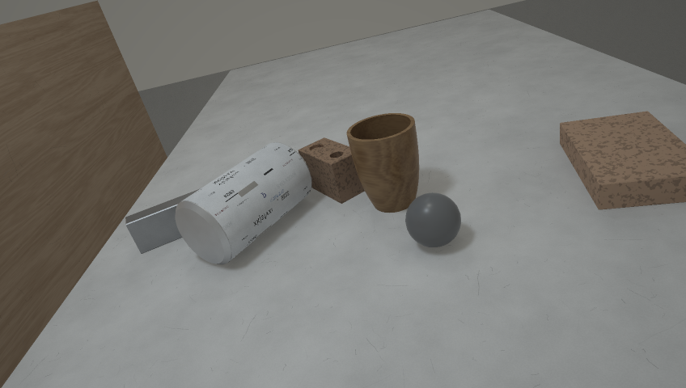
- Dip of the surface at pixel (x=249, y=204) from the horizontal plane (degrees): 66°
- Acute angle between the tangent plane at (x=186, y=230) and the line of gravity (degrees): 0°
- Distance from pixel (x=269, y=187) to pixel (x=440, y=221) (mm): 159 millimeters
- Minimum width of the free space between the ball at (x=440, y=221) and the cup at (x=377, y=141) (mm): 32 millimeters
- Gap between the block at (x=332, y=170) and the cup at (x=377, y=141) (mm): 12 millimeters
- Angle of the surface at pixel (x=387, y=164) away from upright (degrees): 3°
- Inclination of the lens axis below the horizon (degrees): 28°
